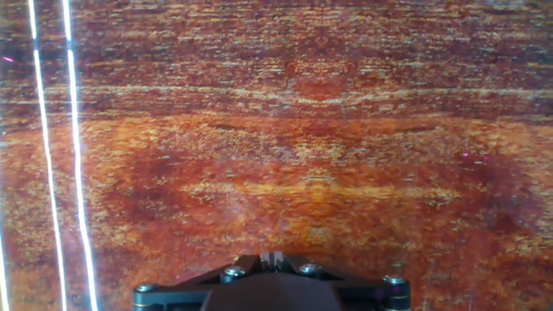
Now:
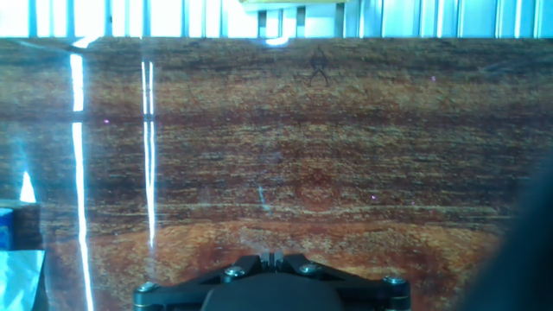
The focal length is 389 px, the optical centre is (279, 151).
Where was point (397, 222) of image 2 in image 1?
[450, 117]
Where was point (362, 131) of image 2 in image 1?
out of view
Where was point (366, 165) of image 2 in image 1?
[405, 19]
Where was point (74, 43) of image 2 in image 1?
out of view
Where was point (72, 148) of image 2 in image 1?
out of view
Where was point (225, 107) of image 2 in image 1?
out of view
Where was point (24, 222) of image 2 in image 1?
out of view
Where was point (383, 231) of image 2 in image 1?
[427, 132]
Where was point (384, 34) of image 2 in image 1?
out of view
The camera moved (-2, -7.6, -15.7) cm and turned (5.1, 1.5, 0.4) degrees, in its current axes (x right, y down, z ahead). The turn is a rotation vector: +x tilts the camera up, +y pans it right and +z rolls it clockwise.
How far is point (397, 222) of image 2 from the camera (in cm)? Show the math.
Same point in image 1: (450, 117)
Lens distortion: small
Without the rotation = (450, 117) rotated by (-5.1, -1.5, -0.4) degrees = (437, 151)
Disparity in y = 151 - 222 = -71 px
Pixels from centre = 151 - 151 = 0 px
Depth = (focal length · move down - pixels from centre · move ahead) / disparity = (389 · (-7.6) - 0 · (-15.7)) / (-71) = (-2956.4 - 0) / (-71) = -2956.4 / (-71) = 41.6 cm
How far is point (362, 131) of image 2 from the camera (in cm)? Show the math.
Same point in image 1: out of view, so can't triangulate
Estimated depth ≈ 40.9 cm
